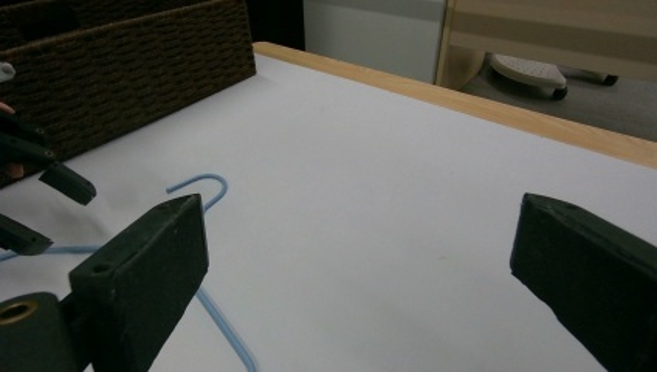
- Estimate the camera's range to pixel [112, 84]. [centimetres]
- 40 centimetres
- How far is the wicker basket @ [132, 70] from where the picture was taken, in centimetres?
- 41 centimetres
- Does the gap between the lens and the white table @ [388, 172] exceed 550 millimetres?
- no
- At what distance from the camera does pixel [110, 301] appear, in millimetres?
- 57 millimetres
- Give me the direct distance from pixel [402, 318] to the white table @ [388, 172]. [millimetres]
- 156 millimetres
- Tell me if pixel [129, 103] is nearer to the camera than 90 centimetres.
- yes
